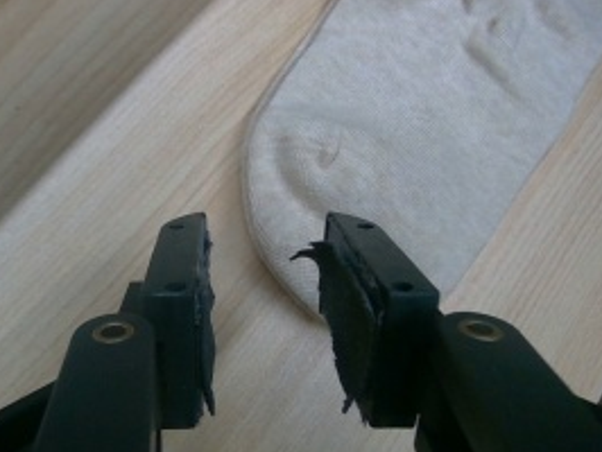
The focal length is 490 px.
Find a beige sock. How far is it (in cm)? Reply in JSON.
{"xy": [413, 114], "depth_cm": 15.8}
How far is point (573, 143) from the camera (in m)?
0.170
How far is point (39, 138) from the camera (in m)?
0.136
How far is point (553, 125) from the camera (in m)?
0.163
